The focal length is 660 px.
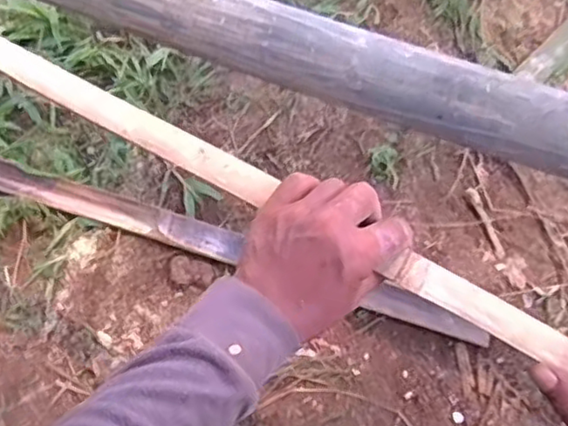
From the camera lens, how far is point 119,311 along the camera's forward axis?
27.46 inches

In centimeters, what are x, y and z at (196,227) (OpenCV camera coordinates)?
(-9.8, 1.6, 73.6)

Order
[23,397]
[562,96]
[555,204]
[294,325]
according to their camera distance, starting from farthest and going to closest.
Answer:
[555,204] → [23,397] → [562,96] → [294,325]

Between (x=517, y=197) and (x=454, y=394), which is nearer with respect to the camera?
(x=454, y=394)

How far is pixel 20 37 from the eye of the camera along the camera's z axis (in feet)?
2.79

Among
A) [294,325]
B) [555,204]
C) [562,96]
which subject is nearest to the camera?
[294,325]

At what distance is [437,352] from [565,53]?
44.1 cm

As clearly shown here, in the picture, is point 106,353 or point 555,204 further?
point 555,204

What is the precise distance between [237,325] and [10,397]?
0.36 metres

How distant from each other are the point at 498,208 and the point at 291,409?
33.4 cm

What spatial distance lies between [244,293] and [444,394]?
358 mm

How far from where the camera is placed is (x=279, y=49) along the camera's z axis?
0.57m

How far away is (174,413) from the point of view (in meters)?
0.36

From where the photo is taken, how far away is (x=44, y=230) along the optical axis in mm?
729

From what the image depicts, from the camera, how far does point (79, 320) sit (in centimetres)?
68.9

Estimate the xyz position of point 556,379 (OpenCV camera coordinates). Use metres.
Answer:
(0.177, 0.109, 0.448)

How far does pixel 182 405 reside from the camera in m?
0.37

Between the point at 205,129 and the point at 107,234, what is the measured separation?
18.0cm

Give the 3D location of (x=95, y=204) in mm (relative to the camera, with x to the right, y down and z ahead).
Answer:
(-213, -9, 736)

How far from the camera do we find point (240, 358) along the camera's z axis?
39.7 cm

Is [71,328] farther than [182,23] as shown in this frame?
Yes

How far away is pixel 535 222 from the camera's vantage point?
0.78 metres

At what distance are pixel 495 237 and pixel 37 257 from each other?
51.4 centimetres
